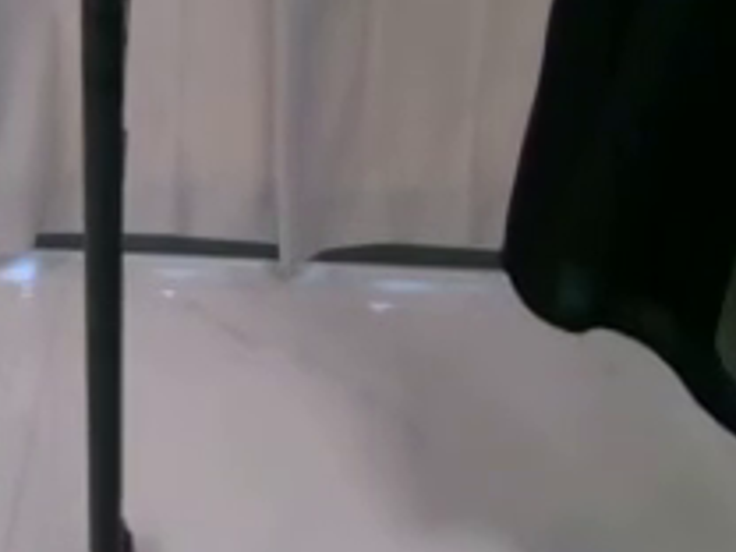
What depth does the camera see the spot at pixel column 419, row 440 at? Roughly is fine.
134 centimeters
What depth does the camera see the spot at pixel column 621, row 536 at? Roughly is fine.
124 centimeters
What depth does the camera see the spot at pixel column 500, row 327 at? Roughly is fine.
159 centimeters
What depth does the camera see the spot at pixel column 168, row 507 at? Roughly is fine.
117 centimeters
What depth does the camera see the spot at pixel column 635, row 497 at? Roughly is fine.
130 centimeters
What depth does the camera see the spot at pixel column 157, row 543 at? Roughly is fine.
112 centimeters
